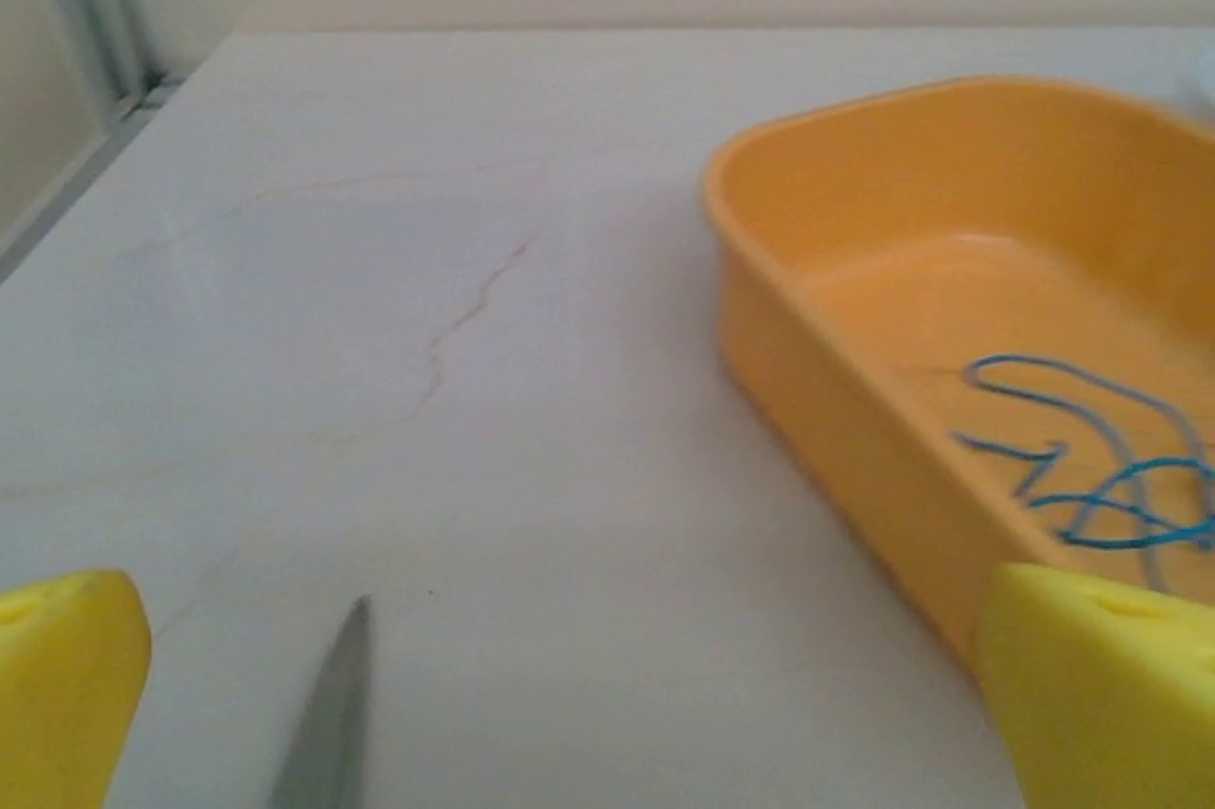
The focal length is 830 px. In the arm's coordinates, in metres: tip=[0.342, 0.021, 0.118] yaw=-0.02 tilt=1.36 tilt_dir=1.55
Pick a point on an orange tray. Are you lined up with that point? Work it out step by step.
Orange tray: pixel (917, 232)
Spot straight below the gripper: below the picture
Offset right in the picture: about 0.131 m
Offset up in the picture: about 0.201 m
Picture right, in the arm's axes = (cos(yaw), sin(yaw)) = (cos(-0.02), sin(-0.02)) = (1.000, -0.020)
Picture up, in the arm's axes = (-sin(yaw), cos(yaw)) = (0.020, 1.000)
Move = offset right * picture right + offset up * picture up = 0.131 * (1.000, -0.020) + 0.201 * (0.020, 1.000) = (0.135, 0.198) m
New position = tip + move = (0.342, 0.021) + (0.135, 0.198) = (0.477, 0.219) m
Length of the move = sqrt(0.135^2 + 0.198^2) = 0.240 m
Lined up (within 0.02 m)? 0.240 >= 0.02, so no
